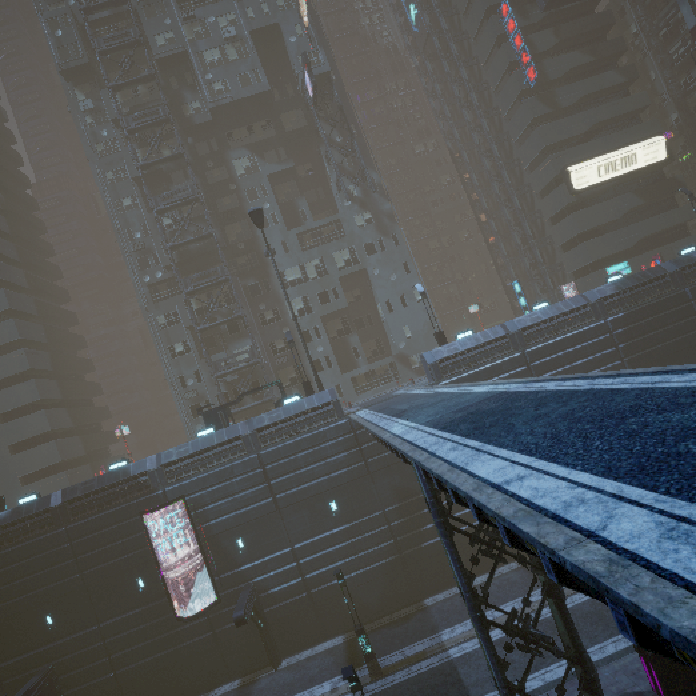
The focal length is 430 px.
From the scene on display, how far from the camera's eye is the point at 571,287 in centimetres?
4527

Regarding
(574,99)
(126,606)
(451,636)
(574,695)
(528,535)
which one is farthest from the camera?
(574,99)

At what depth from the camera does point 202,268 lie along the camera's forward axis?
41148mm

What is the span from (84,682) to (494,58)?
61.8m

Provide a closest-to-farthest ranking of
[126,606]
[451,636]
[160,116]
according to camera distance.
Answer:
[451,636], [126,606], [160,116]

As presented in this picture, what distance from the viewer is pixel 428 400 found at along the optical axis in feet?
58.2

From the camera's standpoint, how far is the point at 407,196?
229 feet

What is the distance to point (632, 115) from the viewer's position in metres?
44.4

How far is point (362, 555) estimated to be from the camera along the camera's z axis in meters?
25.5

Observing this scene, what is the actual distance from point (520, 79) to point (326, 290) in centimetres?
2784

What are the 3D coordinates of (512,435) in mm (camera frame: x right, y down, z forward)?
(2824, 1510, 7308)

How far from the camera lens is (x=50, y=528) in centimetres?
2549

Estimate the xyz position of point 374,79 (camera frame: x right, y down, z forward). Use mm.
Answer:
(4163, -43308, 70803)

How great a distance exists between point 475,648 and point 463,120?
177 feet

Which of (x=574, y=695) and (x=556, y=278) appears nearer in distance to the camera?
(x=574, y=695)

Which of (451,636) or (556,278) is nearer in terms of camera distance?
(451,636)

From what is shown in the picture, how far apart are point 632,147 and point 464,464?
4804 centimetres

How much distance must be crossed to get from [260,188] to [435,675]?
133ft

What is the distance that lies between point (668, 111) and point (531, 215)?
2369 cm

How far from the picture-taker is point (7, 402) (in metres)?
38.5

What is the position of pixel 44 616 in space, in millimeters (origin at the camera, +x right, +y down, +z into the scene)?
(-17712, 15705, 24085)

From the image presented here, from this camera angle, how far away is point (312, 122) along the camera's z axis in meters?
43.6

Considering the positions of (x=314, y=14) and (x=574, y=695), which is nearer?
(x=574, y=695)
